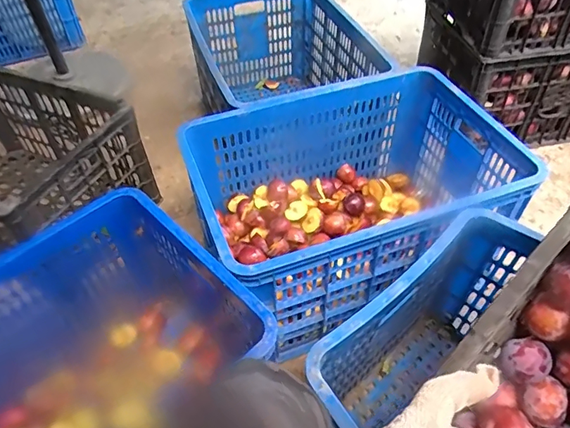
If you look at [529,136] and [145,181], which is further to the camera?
[529,136]

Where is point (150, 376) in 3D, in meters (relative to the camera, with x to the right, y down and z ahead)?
(-0.236, 0.284, 0.812)

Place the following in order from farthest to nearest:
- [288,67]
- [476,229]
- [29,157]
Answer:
[288,67] → [29,157] → [476,229]

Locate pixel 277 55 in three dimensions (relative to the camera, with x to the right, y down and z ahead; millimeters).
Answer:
(-23, -500, 1469)

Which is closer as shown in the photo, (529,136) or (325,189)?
(325,189)

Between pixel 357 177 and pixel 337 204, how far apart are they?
14.4 cm

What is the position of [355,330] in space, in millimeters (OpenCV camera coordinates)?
(84, 140, 557)

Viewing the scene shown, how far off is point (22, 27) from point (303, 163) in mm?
1075

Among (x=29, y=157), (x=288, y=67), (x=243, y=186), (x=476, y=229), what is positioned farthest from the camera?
(x=288, y=67)

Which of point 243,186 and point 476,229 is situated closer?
point 476,229

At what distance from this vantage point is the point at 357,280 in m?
0.750

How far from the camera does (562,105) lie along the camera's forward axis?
47.49 inches

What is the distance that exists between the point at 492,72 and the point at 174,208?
824mm

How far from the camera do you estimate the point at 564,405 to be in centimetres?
49.8

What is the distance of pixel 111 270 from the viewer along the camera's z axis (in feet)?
2.664

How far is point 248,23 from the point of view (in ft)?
4.518

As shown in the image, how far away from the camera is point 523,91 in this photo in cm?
115.2

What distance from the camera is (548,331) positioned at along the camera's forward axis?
49.4 centimetres

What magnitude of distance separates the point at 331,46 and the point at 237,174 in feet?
1.945

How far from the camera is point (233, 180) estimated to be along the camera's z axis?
0.972 meters

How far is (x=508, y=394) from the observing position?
0.541 metres

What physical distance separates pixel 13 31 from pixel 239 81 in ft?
2.392

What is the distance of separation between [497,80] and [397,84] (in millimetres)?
300
